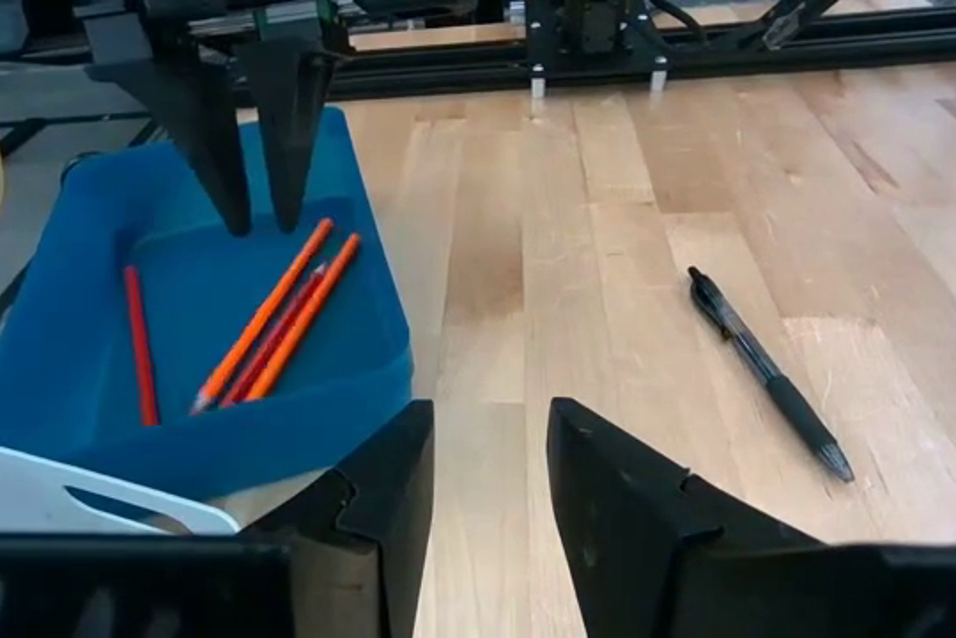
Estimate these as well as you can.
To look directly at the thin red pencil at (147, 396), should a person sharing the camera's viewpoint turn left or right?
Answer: Left.
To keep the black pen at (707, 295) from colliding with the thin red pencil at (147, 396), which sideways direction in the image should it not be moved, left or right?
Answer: Left.
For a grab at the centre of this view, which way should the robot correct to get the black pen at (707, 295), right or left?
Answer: Right.
